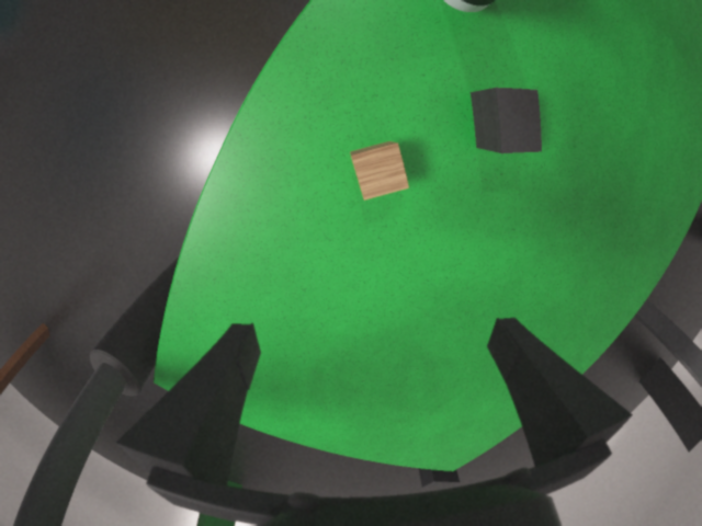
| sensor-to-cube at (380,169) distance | 170mm |
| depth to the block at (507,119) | 146mm |
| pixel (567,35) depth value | 140mm |
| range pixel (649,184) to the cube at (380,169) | 341mm |
